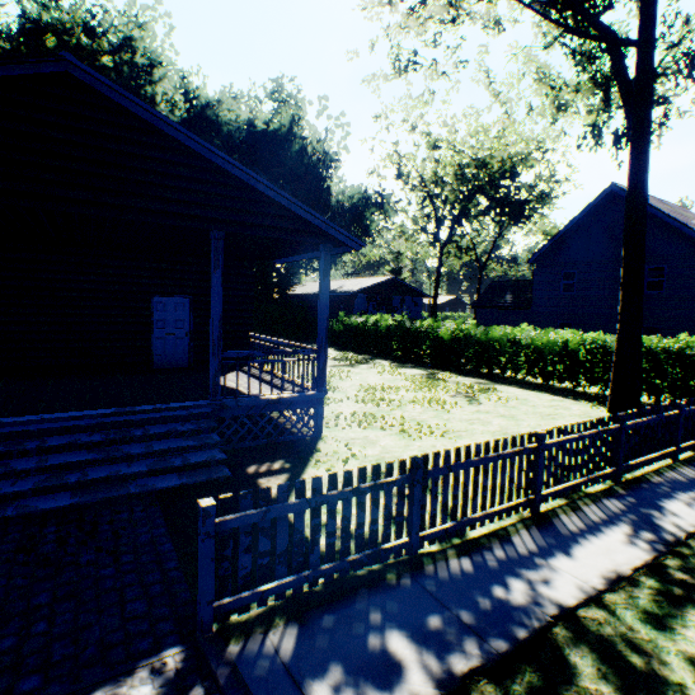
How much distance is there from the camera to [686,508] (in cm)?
681

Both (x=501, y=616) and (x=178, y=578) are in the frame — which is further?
(x=178, y=578)

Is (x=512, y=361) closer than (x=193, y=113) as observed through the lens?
Yes

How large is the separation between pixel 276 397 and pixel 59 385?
17.3 feet

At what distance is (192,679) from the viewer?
3.35 meters

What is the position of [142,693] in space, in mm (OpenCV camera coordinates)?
(-1615, 2701, 3196)

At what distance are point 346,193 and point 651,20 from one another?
35738 millimetres

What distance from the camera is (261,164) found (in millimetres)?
39654

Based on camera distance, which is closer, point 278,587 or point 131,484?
point 278,587

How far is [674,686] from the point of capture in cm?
356

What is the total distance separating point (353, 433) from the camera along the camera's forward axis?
999 cm

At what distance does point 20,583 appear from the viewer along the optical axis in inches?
168

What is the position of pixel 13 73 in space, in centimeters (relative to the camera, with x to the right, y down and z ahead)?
(-483, -397, 546)

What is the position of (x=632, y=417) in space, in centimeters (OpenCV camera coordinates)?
(538, 130, 812)

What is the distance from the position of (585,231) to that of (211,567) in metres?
31.3

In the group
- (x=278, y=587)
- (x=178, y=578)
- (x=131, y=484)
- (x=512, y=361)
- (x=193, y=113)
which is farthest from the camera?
(x=193, y=113)

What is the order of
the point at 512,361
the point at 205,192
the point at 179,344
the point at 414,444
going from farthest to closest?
the point at 512,361 → the point at 179,344 → the point at 414,444 → the point at 205,192

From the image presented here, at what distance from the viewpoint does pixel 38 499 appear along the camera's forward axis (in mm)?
5653

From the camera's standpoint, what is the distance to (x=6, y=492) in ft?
17.8

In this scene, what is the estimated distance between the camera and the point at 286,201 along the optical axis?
799 cm

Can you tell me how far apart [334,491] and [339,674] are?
1515mm

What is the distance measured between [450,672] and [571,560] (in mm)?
2519

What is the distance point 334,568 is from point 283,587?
23.8 inches
